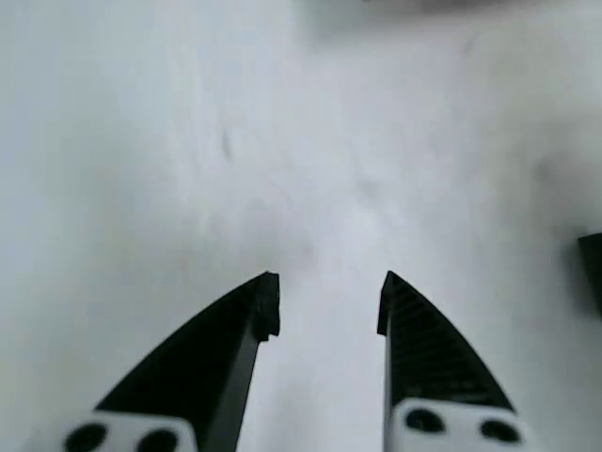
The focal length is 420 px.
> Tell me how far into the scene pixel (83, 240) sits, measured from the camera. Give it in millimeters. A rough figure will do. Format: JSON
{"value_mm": 227}
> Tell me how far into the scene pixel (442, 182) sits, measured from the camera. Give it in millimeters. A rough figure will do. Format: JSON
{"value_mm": 191}
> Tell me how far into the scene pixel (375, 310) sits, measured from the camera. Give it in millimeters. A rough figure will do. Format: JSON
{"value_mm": 189}
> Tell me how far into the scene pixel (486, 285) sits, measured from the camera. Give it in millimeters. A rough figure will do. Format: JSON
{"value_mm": 181}
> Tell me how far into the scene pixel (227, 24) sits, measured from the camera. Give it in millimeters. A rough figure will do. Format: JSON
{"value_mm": 228}
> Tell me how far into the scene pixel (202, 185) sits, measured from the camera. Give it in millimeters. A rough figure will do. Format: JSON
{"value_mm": 216}
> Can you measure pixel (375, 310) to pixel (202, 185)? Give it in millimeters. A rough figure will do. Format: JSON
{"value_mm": 105}
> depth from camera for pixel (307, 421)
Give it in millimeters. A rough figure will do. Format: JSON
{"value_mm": 188}
